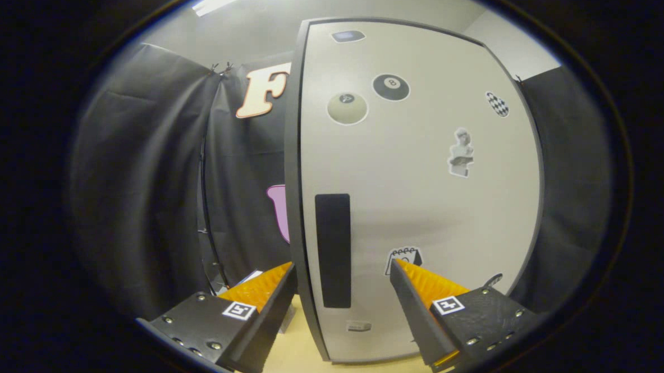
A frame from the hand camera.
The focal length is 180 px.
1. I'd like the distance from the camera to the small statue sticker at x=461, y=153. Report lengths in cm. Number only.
16.8
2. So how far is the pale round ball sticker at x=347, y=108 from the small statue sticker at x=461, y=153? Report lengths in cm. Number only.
14.0
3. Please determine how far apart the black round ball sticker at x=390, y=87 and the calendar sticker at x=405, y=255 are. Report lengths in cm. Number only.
21.8
